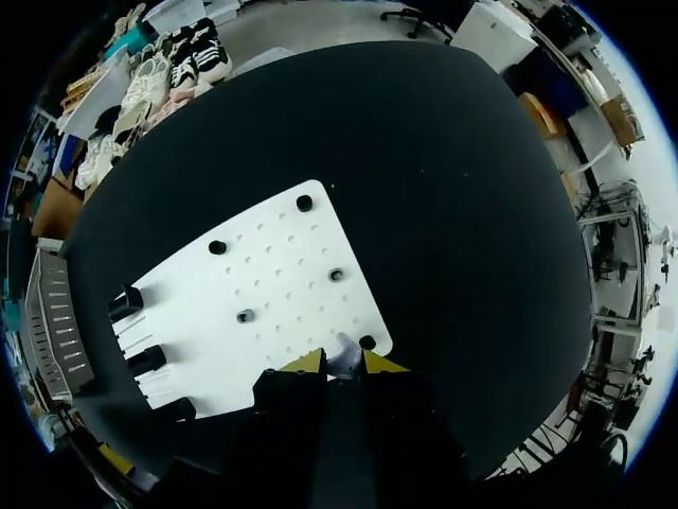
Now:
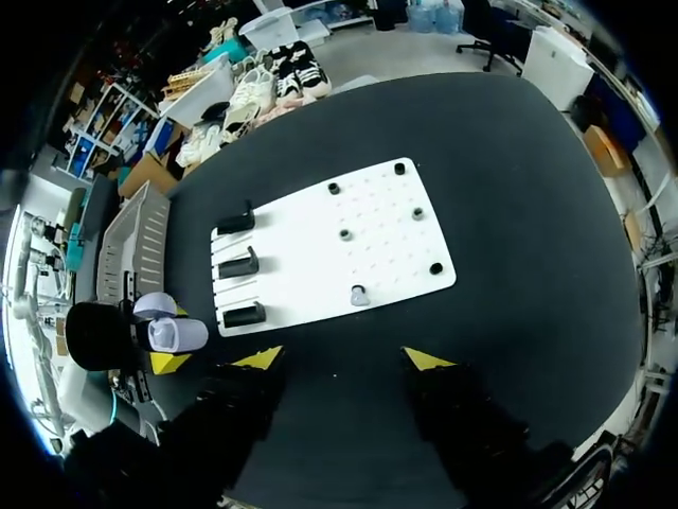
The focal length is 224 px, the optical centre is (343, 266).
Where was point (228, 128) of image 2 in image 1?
[117, 140]
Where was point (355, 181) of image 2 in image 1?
[245, 230]
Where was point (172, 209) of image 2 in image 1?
[70, 271]
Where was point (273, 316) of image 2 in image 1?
[202, 406]
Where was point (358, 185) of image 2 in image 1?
[250, 234]
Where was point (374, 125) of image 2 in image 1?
[267, 129]
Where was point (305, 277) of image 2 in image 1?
[216, 366]
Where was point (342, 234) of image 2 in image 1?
[241, 318]
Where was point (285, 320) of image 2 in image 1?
[216, 408]
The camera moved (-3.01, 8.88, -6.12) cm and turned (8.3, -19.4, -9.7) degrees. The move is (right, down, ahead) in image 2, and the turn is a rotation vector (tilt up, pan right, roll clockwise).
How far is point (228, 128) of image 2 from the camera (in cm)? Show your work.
Same point in image 1: (117, 140)
Lens distortion: too large to triangulate
Depth by eye ≈ 56.5 cm
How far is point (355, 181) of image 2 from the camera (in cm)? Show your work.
Same point in image 1: (245, 230)
Lens distortion: too large to triangulate
Depth by eye ≈ 25.1 cm
